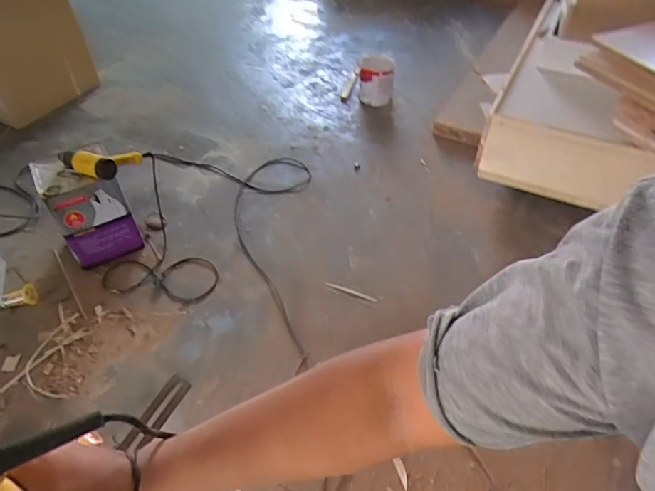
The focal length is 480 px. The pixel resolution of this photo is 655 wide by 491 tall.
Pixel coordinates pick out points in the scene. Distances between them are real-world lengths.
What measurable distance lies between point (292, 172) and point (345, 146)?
12.73 inches

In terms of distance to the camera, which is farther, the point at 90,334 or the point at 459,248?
the point at 459,248

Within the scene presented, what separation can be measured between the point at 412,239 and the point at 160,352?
3.510 feet

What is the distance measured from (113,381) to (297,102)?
71.16 inches

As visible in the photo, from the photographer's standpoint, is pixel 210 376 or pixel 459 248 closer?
pixel 210 376

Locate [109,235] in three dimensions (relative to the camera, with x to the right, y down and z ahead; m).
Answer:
(-0.789, -0.037, 1.747)

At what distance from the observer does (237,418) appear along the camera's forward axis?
373 mm

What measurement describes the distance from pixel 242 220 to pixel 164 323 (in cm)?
52.3

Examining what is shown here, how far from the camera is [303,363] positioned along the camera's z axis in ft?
4.805

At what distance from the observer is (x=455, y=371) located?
0.296m

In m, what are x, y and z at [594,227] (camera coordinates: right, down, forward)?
(0.134, -0.009, 0.242)

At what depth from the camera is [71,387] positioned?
4.754ft

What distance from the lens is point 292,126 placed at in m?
2.540

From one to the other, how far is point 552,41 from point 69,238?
2.162 metres

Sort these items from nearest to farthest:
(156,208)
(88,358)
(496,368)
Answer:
(496,368)
(88,358)
(156,208)

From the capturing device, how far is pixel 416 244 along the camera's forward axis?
2002mm

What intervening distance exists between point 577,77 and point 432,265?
43.34 inches

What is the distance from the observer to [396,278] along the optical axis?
1924 millimetres

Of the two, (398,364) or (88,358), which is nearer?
(398,364)

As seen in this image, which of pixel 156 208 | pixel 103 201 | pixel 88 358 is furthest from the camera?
pixel 156 208

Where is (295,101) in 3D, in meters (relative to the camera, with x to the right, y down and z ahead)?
(-0.180, -0.803, 2.683)

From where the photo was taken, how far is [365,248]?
6.329ft

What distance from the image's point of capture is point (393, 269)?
191.5cm
